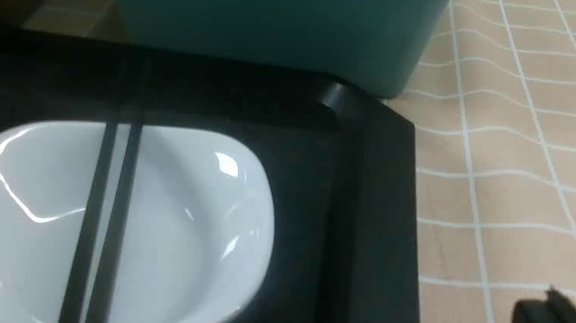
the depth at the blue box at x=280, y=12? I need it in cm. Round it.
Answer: 38 cm
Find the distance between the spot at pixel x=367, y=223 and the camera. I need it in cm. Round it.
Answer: 29 cm
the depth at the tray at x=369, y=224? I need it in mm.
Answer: 288 mm
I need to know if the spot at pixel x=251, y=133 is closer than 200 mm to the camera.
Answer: no
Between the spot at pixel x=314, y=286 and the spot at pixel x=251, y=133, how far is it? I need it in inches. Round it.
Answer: 4 in
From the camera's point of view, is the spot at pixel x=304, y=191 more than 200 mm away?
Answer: yes
